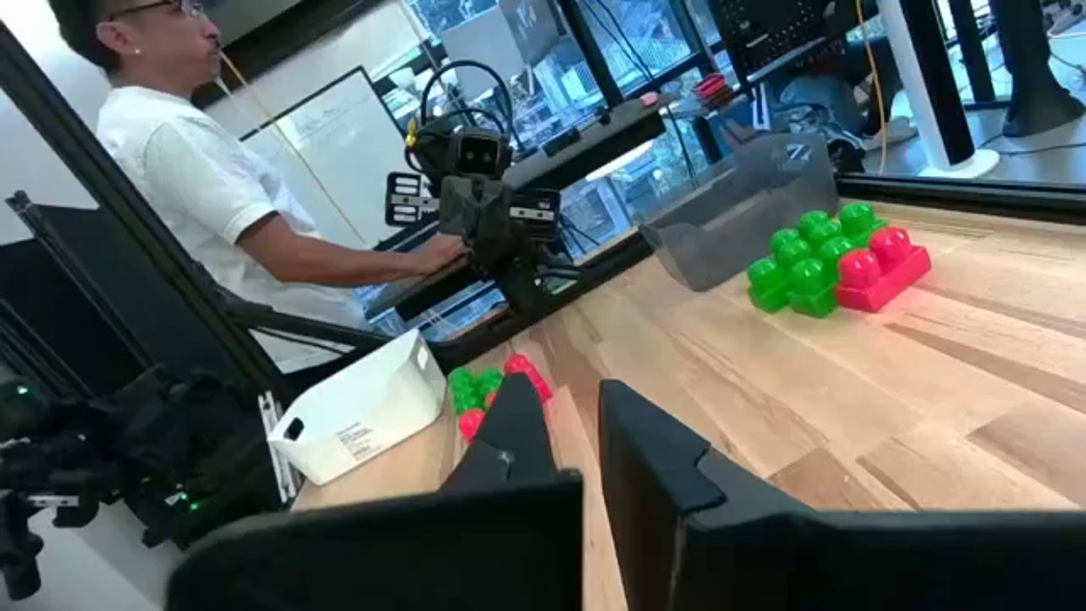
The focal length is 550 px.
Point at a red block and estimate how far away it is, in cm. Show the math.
Pixel: (884, 270)
Edges: (838, 301), (911, 244)
Size in pixels = sqrt((911 - 838)^2 + (301 - 244)^2) = 93 px
True size: about 6.5 cm
Depth = focal length * true size / size in pixels = 550 * 6.5 / 93 = 38.4 cm
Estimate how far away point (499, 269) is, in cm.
75.4
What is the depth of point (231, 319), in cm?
70.9
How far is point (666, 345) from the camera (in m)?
0.520
